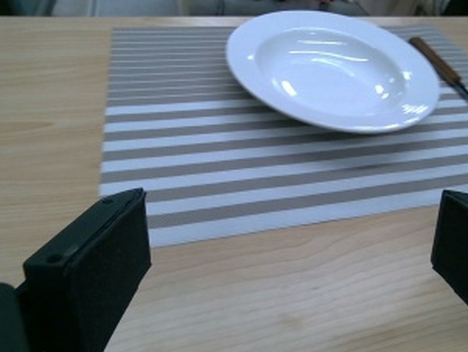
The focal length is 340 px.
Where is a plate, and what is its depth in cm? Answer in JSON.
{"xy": [333, 70], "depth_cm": 37.1}
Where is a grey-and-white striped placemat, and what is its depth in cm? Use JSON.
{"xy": [241, 172], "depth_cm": 27.4}
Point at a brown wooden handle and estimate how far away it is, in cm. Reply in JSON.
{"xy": [445, 70], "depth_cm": 40.0}
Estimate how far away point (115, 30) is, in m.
0.394
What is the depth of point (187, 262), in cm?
22.2
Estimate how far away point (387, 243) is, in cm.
24.8
